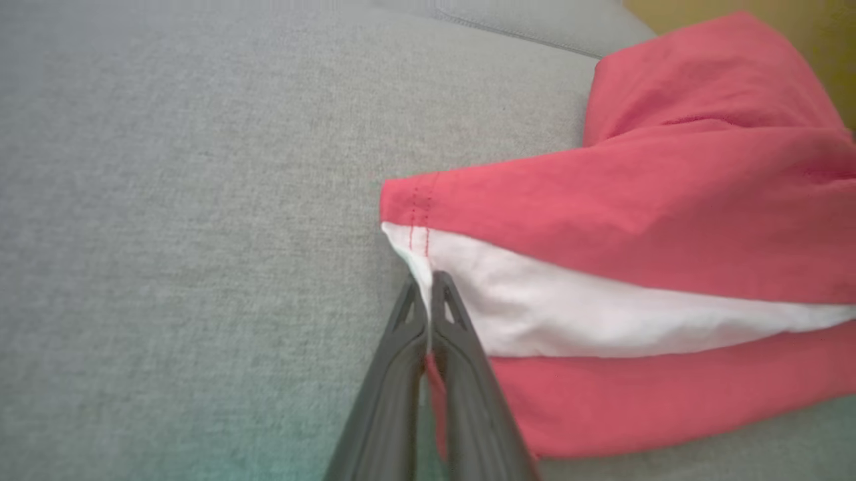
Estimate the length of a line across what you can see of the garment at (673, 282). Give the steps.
Real span ≈ 15.2 cm
Edges: (585, 128), (752, 420)
Apparent span = √((752 - 585)² + (420 - 128)²) = 336 px
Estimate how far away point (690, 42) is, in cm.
17.4
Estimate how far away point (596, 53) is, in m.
0.506
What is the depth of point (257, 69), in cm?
16.6
